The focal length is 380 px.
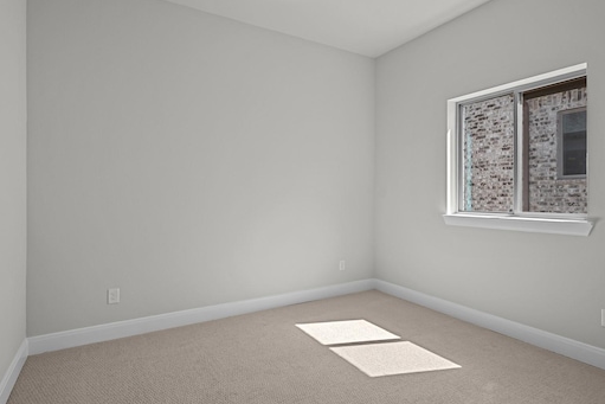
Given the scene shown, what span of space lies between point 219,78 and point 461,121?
232 cm

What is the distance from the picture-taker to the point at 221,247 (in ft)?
11.6

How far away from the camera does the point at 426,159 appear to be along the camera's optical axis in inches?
148

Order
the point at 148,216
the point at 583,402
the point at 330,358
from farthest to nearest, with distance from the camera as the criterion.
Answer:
the point at 148,216 > the point at 330,358 > the point at 583,402

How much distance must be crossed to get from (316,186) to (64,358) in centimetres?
260

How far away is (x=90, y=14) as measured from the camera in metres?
2.96

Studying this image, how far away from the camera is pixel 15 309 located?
2.46 m

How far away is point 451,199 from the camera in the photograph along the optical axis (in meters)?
3.59

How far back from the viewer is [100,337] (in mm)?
2993

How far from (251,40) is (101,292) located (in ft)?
8.47

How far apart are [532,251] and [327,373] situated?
5.96 ft

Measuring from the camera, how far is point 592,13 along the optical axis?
95.7 inches

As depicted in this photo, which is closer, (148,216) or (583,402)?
(583,402)

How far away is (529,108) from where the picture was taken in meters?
3.03

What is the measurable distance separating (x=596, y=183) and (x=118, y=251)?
3.53m

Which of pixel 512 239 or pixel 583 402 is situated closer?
pixel 583 402

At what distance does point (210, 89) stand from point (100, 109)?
0.91 m

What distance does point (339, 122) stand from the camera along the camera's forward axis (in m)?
4.24

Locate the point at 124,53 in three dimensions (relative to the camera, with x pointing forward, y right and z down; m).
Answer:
(3.08, -1.41, -1.18)

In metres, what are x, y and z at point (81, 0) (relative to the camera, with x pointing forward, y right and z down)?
(2.92, -1.66, -1.52)

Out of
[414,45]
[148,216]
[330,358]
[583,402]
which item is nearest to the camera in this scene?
[583,402]

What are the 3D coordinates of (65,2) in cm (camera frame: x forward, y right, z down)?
(287, -174, -147)

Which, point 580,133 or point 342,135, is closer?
point 580,133
